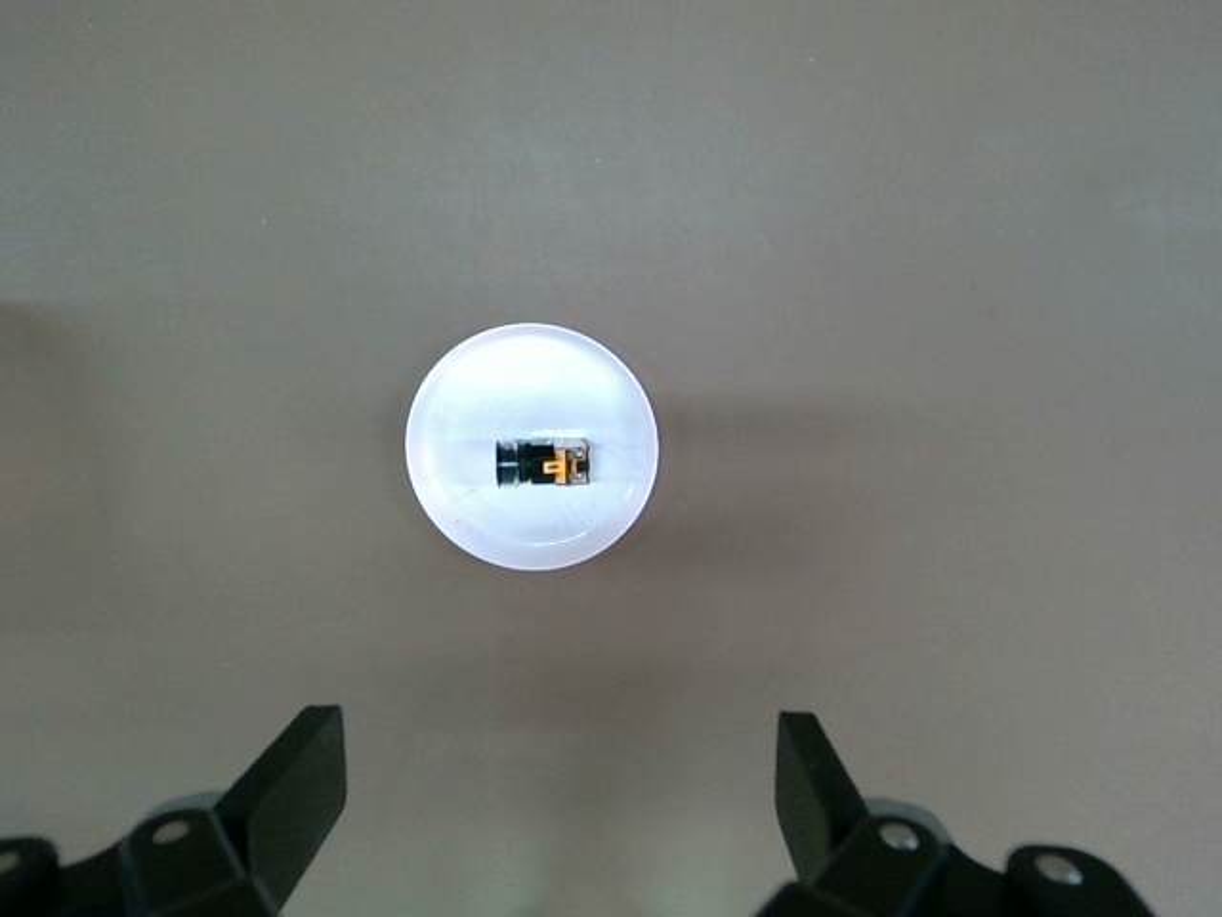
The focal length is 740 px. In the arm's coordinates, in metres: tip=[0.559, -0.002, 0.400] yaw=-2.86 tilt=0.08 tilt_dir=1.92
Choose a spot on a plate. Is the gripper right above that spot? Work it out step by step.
Plate: at (478, 383)
Spot straight below the gripper: (593, 437)
Gap right in the image ~ -0.084 m
Gap up in the image ~ 0.042 m
Image right, in the arm's axes = (cos(yaw), sin(yaw)) = (cos(-2.86), sin(-2.86)) = (-0.961, -0.278)
Image up, in the arm's axes = (-sin(yaw), cos(yaw)) = (0.278, -0.961)
Move = gap right * image right + gap up * image up = -0.084 * (-0.961, -0.278) + 0.042 * (0.278, -0.961) = (0.092, -0.017) m
Goal = tip + move = (0.559, -0.002) + (0.092, -0.017) = (0.651, -0.019) m
Length of the move = sqrt(0.092**2 + (-0.017)**2) = 0.094 m
Lined up (within 0.02 m)? 0.094 >= 0.02, so no
